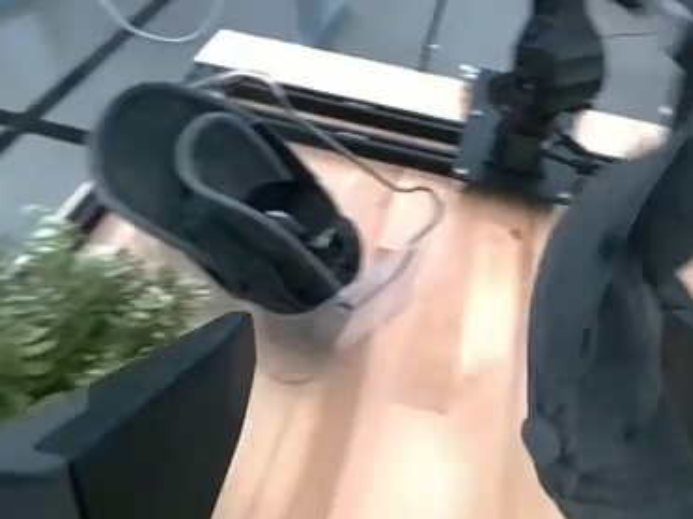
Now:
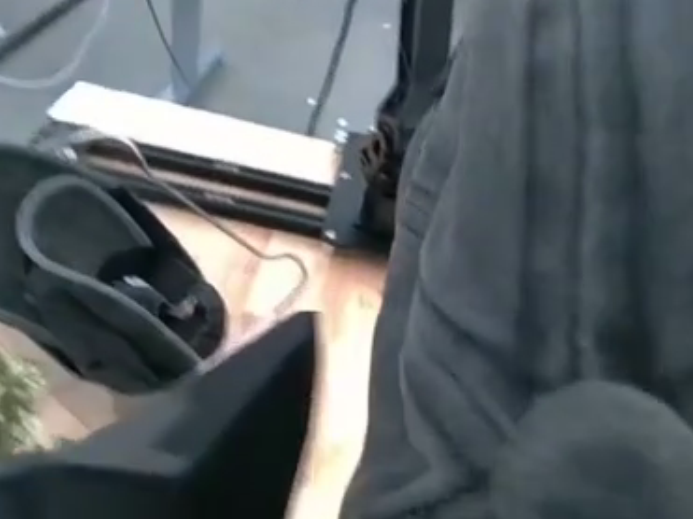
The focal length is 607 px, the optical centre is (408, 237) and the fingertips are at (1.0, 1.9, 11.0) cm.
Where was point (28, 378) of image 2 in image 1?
[195, 291]
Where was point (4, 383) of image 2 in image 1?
[176, 293]
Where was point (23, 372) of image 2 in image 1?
[190, 286]
